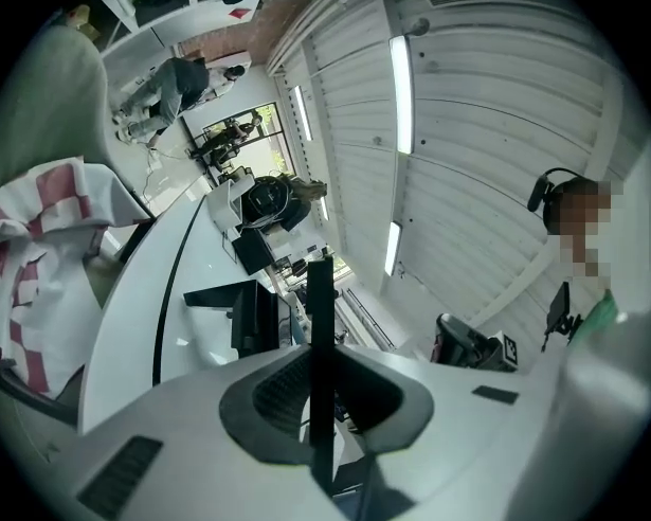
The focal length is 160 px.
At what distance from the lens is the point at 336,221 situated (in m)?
4.87

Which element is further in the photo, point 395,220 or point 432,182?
point 395,220

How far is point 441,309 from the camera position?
2.60m

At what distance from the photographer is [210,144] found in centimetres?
273.0

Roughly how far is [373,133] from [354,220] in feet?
7.53

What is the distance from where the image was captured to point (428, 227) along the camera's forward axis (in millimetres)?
2195

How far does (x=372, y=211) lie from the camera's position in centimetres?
334.0

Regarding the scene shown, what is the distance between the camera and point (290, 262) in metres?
6.35

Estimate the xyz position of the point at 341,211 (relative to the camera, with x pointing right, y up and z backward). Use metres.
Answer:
(0.471, 1.459, -4.610)

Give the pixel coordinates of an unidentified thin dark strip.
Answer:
(320, 300)

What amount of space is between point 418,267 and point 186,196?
3259 millimetres

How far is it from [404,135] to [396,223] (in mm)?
1247

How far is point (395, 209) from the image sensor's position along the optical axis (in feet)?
7.91

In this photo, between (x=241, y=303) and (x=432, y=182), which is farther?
(x=432, y=182)

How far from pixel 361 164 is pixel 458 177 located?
188.5 centimetres

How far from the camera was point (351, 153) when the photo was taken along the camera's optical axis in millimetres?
2901

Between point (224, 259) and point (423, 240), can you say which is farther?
point (423, 240)

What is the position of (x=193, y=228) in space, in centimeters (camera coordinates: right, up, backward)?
(-26.3, 6.6, -26.1)
